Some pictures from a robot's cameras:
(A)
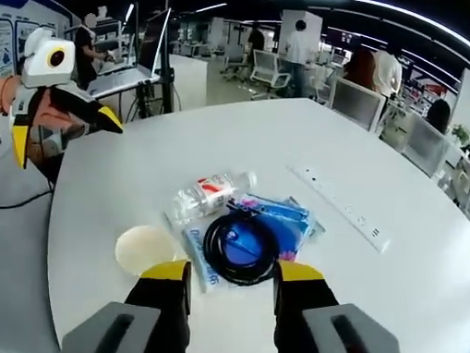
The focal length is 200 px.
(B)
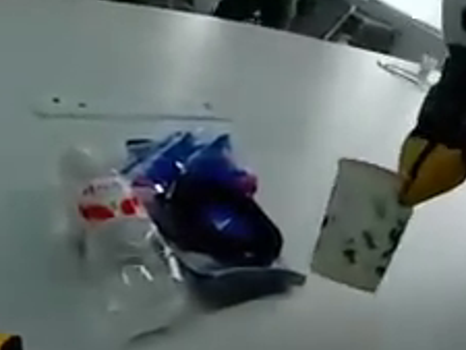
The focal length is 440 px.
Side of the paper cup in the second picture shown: right.
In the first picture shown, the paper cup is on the left.
